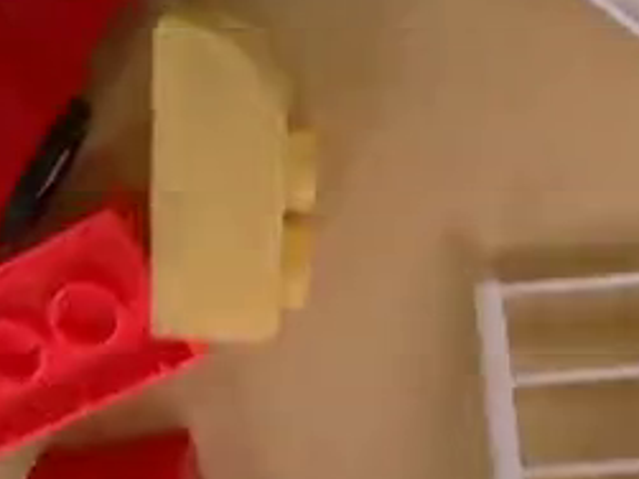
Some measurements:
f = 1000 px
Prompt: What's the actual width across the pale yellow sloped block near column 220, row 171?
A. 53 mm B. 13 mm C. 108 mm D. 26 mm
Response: D

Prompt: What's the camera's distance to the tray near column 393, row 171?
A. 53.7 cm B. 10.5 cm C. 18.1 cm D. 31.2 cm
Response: C

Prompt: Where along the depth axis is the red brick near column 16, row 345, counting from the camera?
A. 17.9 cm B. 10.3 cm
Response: A

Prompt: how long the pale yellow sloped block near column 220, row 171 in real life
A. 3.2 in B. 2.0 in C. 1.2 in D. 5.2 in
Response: B

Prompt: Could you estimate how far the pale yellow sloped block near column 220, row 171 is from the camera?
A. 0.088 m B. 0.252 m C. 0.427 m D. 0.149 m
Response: D

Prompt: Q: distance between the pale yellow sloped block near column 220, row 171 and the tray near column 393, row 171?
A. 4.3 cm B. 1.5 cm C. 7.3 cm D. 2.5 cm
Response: A

